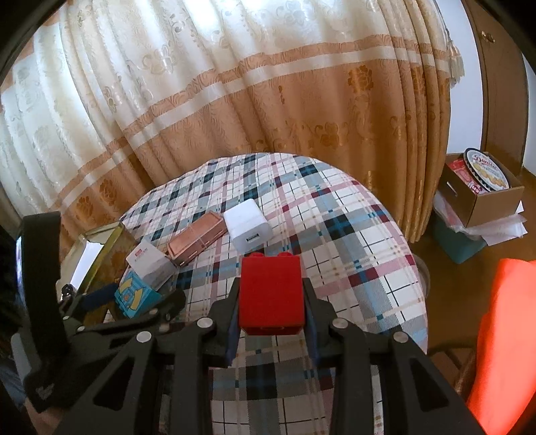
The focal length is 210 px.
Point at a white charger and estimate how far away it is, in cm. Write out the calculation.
Position in the image: (248, 227)
Opposite edges: (229, 235), (264, 216)
Size in the image = sqrt((264 - 229)^2 + (235 - 216)^2) = 40 px
Physical size ≈ 3.7 cm
Depth = focal length * physical size / size in the image = 210 * 3.7 / 40 = 19.4 cm
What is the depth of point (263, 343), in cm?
12.5
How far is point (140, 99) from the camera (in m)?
0.327
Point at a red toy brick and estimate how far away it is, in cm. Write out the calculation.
Position in the image: (270, 296)
Opposite edges: (239, 294), (303, 293)
Size in the image = sqrt((303 - 239)^2 + (294 - 293)^2) = 64 px
Physical size ≈ 3.1 cm
Depth = focal length * physical size / size in the image = 210 * 3.1 / 64 = 10.2 cm
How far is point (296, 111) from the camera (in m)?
0.456
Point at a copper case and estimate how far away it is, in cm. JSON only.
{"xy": [198, 236], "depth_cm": 21.7}
